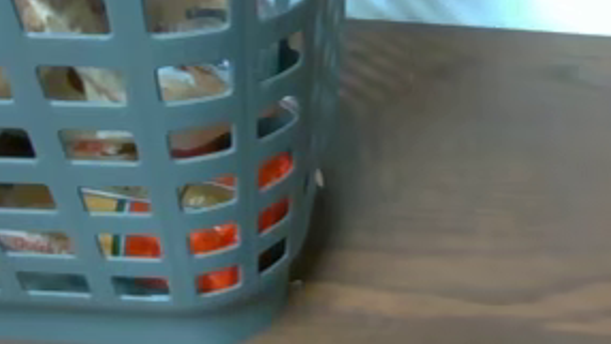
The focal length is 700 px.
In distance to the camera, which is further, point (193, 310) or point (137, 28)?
point (193, 310)

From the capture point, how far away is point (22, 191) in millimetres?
251

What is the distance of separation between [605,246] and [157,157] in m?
0.25

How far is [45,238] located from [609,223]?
0.28 metres

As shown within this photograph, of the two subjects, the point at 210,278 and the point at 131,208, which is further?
the point at 210,278

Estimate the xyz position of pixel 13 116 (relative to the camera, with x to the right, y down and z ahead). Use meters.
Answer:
(-0.086, -0.016, 0.223)

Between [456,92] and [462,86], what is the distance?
1.3 cm

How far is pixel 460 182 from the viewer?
411 millimetres

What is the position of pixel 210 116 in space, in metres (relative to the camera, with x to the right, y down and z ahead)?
(-0.028, -0.017, 0.221)

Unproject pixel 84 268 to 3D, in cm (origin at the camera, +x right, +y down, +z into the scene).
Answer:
(-8.1, 3.6, 26.9)

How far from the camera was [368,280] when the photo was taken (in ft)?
1.13

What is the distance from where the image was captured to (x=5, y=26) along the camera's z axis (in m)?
0.20

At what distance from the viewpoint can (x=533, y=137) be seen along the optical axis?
0.45 meters

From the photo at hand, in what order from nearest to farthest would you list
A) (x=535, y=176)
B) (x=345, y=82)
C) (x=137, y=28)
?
(x=137, y=28)
(x=535, y=176)
(x=345, y=82)

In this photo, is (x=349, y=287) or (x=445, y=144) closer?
(x=349, y=287)

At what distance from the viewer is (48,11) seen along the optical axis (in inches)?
8.21

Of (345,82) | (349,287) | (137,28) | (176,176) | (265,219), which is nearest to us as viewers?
(137,28)

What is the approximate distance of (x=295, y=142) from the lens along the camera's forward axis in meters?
0.26

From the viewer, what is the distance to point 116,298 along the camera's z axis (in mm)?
280

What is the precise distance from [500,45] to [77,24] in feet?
1.41

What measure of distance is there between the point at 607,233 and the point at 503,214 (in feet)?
0.19

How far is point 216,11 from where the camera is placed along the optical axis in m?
0.21

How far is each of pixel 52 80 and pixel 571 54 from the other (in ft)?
1.47
